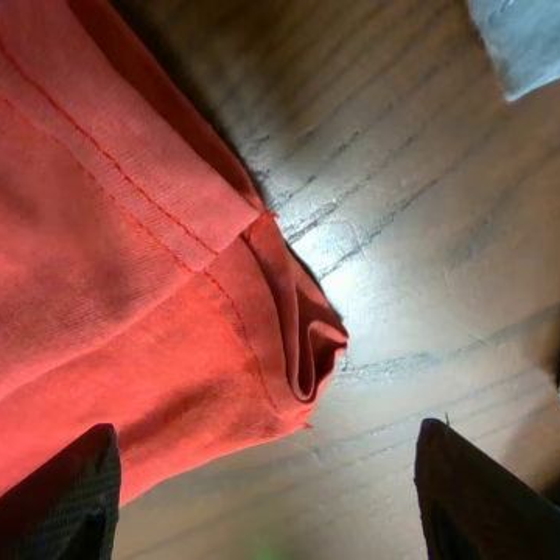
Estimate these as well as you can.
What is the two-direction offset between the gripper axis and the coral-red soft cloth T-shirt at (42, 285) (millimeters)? 48 mm to the left; 24 mm up
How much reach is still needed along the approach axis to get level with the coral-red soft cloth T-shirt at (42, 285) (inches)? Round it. 1 in
